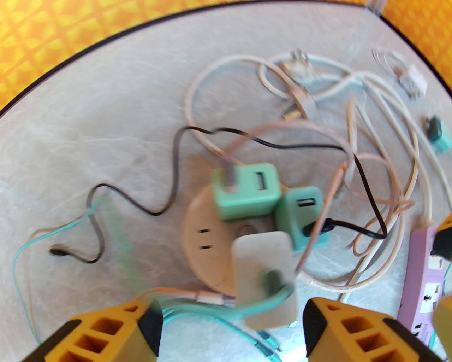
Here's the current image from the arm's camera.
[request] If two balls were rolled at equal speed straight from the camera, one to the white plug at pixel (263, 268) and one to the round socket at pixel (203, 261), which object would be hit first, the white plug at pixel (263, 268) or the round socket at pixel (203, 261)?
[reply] The white plug
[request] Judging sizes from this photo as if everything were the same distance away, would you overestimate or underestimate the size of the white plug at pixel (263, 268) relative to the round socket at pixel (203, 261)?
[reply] Overestimate
